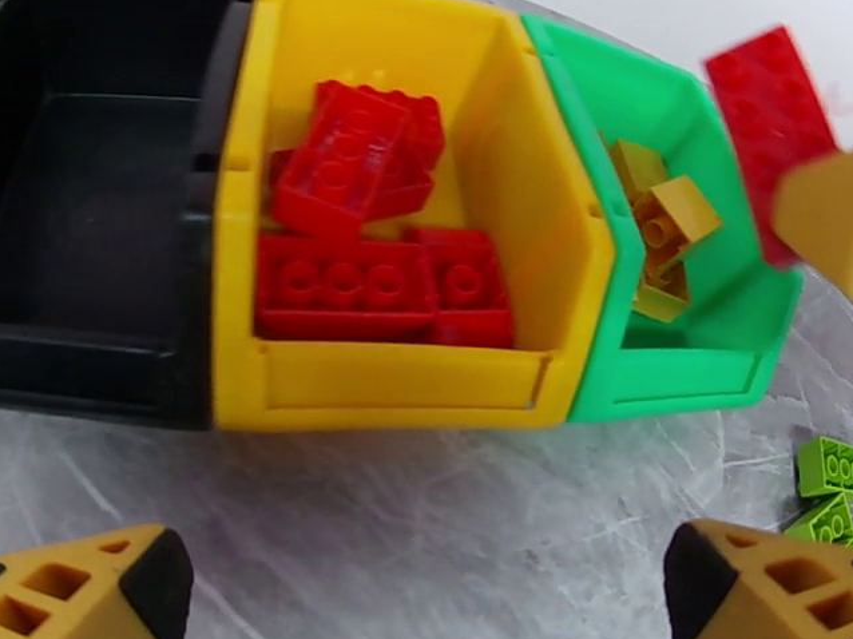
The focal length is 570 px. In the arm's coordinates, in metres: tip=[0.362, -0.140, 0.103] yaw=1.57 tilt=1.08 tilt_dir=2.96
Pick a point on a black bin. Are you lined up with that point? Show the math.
Black bin: pixel (70, 130)
Going straight down, the gripper lands at: (341, 580)
Gap right in the image ≈ -0.151 m
Gap up in the image ≈ 0.171 m
Image right, in the arm's axes = (cos(yaw), sin(yaw)) = (cos(1.57), sin(1.57)) = (0.001, 1.000)
Image up, in the arm's axes = (-sin(yaw), cos(yaw)) = (-1.000, 0.001)
Move = gap right · image right + gap up · image up = -0.151 · (0.001, 1.000) + 0.171 · (-1.000, 0.001) = (-0.171, -0.151) m
Goal = tip + move = (0.362, -0.140) + (-0.171, -0.151) = (0.191, -0.291) m
Length of the move = √((-0.171)² + (-0.151)²) = 0.228 m
Lined up (within 0.02 m)? 0.228 ≥ 0.02, so no
